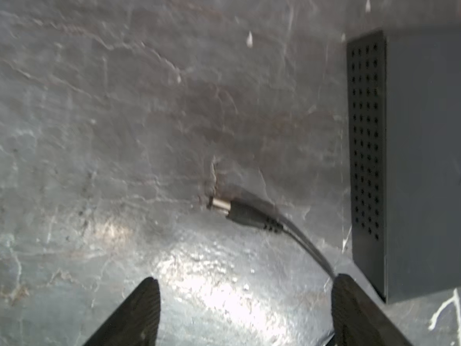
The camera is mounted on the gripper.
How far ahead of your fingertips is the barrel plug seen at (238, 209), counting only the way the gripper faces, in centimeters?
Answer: 3 centimeters ahead.
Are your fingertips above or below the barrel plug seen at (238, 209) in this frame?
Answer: The fingertips appear below the barrel plug seen at (238, 209) in the frame.
